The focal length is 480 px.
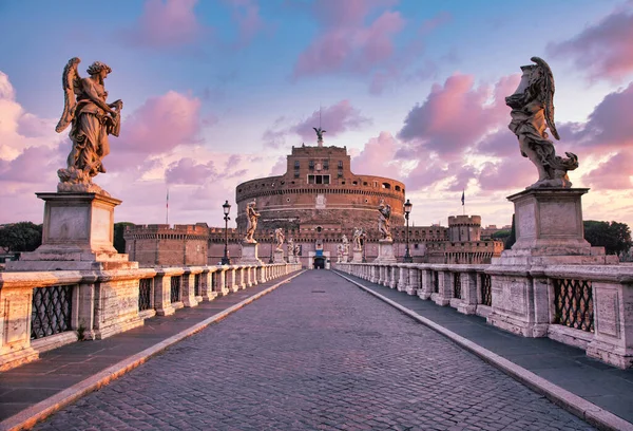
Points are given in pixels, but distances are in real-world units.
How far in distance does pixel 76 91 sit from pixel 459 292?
9.22 m

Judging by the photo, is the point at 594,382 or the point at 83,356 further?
the point at 83,356

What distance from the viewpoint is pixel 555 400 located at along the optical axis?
4.10m

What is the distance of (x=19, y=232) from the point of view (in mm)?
79250

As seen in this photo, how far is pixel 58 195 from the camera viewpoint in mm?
7305

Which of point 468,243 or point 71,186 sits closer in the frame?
point 71,186

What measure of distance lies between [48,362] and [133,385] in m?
1.30

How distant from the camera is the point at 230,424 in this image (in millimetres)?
3688

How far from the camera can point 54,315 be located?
6.47 m

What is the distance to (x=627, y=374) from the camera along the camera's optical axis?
183 inches

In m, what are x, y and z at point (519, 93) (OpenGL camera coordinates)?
(3.47, 2.08, -8.20)

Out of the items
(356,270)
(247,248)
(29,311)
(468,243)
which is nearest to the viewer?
(29,311)

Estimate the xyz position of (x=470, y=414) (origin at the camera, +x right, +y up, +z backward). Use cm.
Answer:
(125, -162, -391)

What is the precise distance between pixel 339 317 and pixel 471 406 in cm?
651

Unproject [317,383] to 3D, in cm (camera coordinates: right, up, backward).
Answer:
(1, -170, -485)

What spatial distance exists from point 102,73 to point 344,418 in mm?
7070

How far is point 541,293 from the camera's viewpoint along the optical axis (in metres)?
6.71

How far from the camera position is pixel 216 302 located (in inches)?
522

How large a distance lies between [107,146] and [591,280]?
7.48 meters

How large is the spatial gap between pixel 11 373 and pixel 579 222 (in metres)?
7.70

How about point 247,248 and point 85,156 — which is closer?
point 85,156

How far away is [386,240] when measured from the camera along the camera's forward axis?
91.7 ft

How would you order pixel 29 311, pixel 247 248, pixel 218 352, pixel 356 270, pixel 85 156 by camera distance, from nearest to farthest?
pixel 29 311 < pixel 218 352 < pixel 85 156 < pixel 247 248 < pixel 356 270
